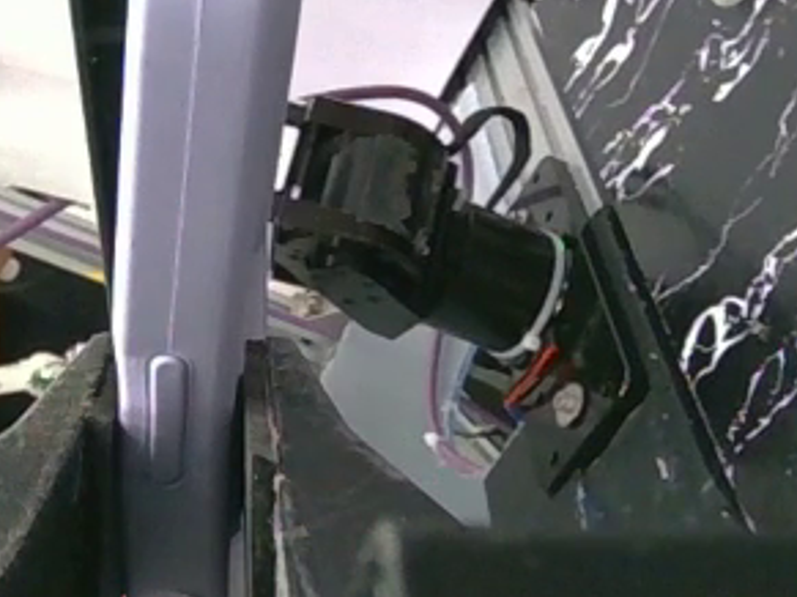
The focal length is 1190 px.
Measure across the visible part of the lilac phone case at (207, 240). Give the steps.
Real span ≈ 1.3 cm
Opposite edges: (115, 234), (265, 244)
Apparent span = √((265 − 115)² + (244 − 234)²) = 150 px
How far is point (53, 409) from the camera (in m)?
0.113
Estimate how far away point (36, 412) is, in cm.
10.9
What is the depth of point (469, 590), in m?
0.033
